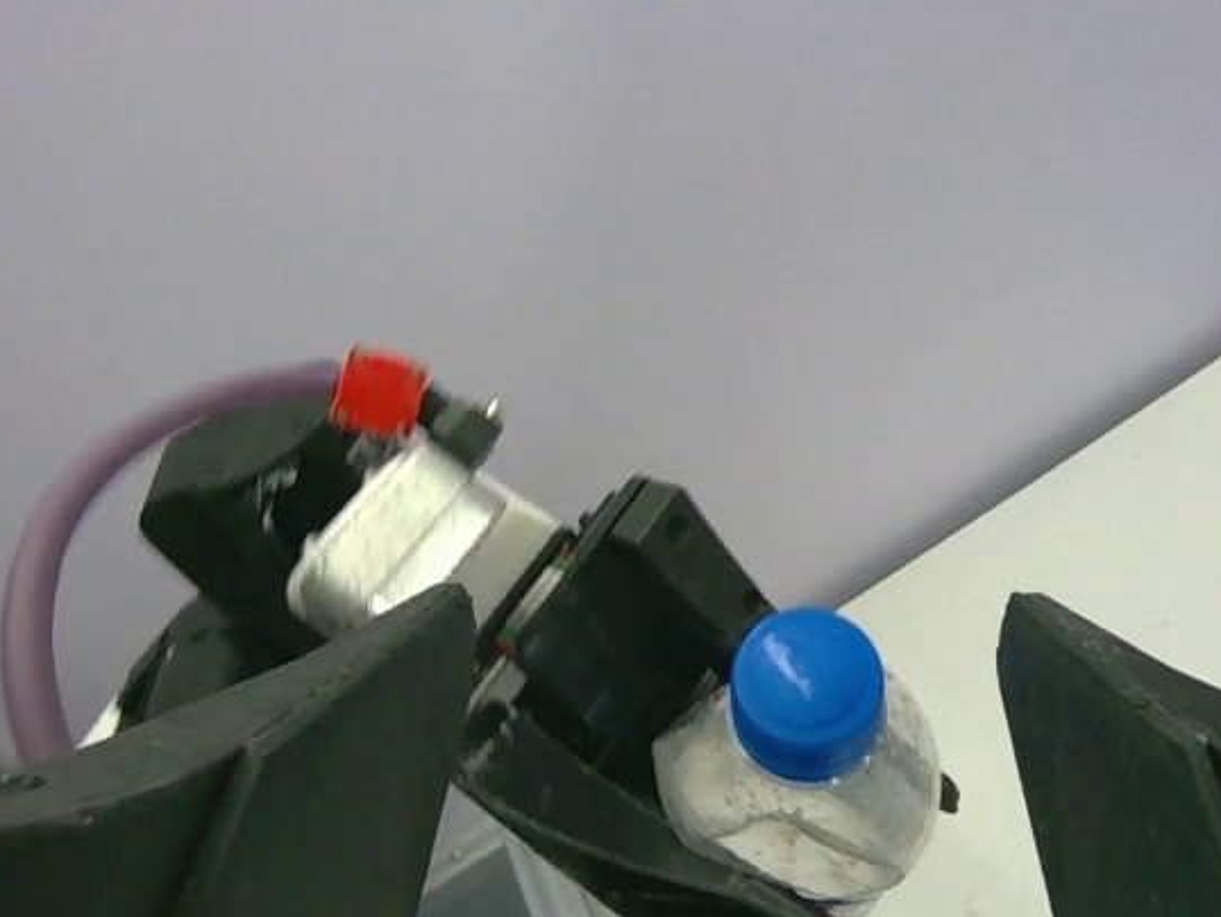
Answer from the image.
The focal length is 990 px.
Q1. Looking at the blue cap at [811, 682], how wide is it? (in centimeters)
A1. Maybe 2.8 cm.

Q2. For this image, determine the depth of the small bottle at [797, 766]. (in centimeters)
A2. That's 18.6 cm.

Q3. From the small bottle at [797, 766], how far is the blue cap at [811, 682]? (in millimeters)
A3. That's roughly 17 mm.

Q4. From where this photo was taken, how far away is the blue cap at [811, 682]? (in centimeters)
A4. Estimated at 18.2 cm.

